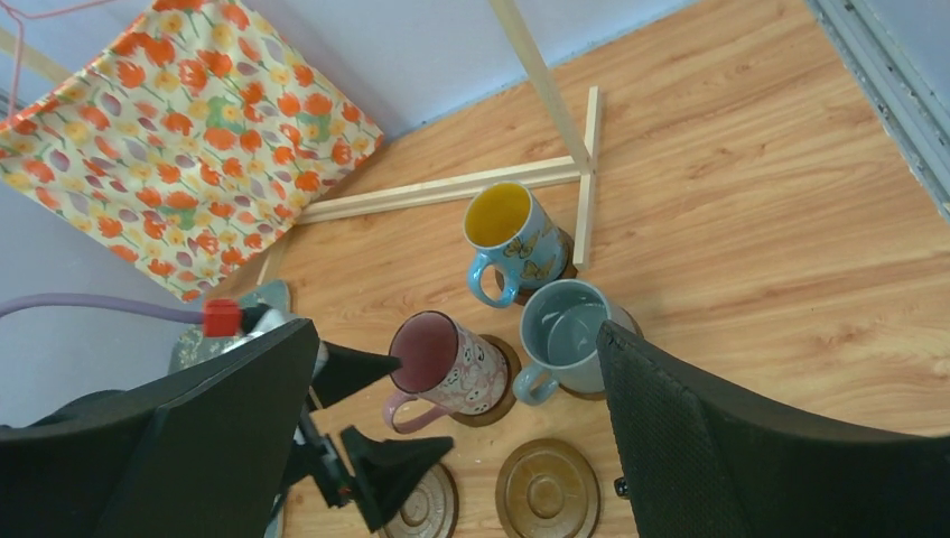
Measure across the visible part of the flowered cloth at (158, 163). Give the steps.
Real size ≈ 41.0 cm
Edge pixels: (84, 231), (288, 46)
Apparent size = sqrt((288 - 84)^2 + (231 - 46)^2) = 275 px
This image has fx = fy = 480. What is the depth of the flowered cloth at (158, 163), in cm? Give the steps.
Distance from the camera = focal length * real size / apparent size = 480 * 41.0 / 275 = 71.6 cm
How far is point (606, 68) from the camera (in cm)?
70.2
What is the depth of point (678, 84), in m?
0.63
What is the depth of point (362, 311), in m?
0.74
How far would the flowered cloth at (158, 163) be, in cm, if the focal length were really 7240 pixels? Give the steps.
Distance from the camera = focal length * real size / apparent size = 7240 * 41.0 / 275 = 1079.4 cm
